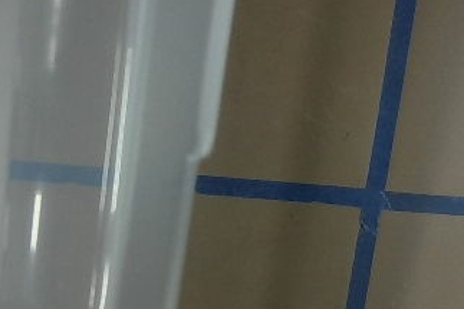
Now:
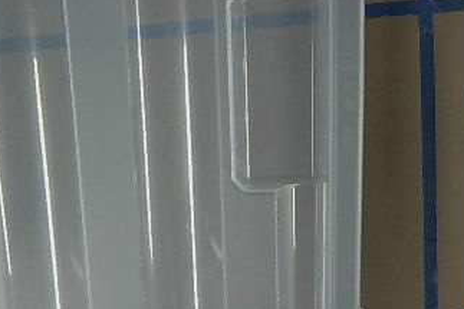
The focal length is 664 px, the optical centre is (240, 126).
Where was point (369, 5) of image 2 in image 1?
[298, 184]
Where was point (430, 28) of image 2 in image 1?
[374, 227]
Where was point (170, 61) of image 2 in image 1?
[10, 213]
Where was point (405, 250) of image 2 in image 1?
out of view
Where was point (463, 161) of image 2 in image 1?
out of view
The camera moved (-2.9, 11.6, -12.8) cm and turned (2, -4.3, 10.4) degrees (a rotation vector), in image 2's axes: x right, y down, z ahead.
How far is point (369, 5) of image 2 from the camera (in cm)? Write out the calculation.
In image 1: (298, 184)
Lens distortion: small
With the camera's turn undone = (298, 184) rotated by (-2, 4.3, -10.4) degrees = (360, 192)
Parallax in y = 192 - 5 = 187 px
Pixels from centre = 192 - 126 = 66 px
Depth = (focal length * move down - pixels from centre * move ahead) / parallax = (664 * 11.6 - 66 * (-12.8)) / 187 = (7702.4 - (-844.8)) / 187 = 8547.2 / 187 = 45.7 cm
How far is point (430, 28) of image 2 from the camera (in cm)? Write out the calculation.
In image 1: (374, 227)
Lens distortion: small
With the camera's turn undone = (374, 227) rotated by (-2, 4.3, -10.4) degrees = (446, 222)
Parallax in y = 222 - 28 = 194 px
Pixels from centre = 222 - 126 = 96 px
Depth = (focal length * move down - pixels from centre * move ahead) / parallax = (664 * 11.6 - 96 * (-12.8)) / 194 = (7702.4 - (-1228.8)) / 194 = 8931.2 / 194 = 46.0 cm
